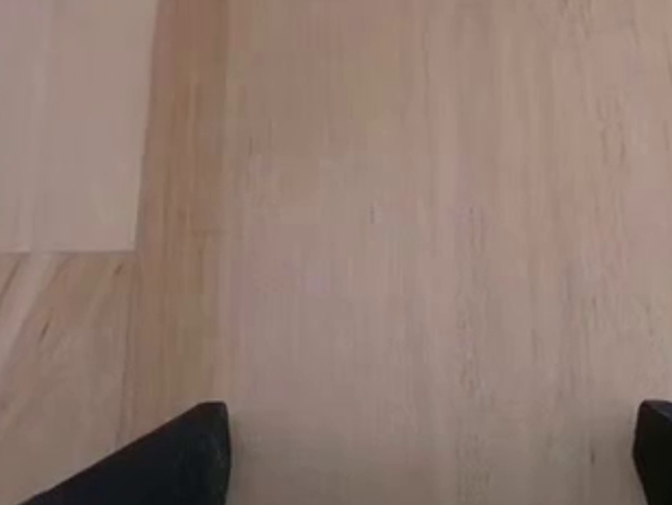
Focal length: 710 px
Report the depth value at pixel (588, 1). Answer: Its depth is about 13.9 centimeters.
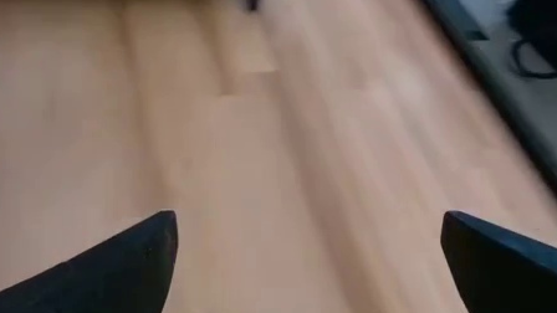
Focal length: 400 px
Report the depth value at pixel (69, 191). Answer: Its depth is about 28.5 centimeters.
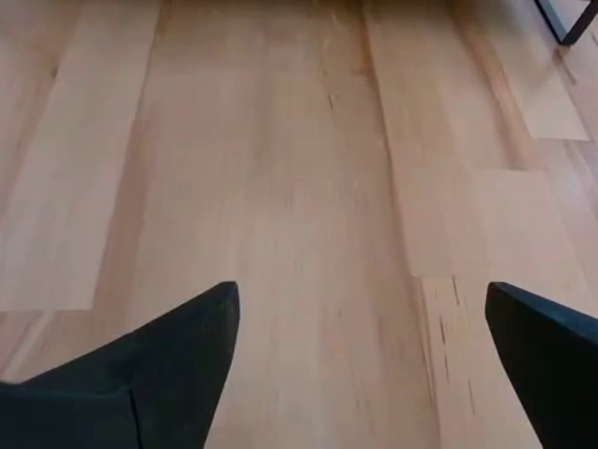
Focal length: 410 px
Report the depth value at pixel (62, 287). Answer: Its depth is about 17.5 centimeters.
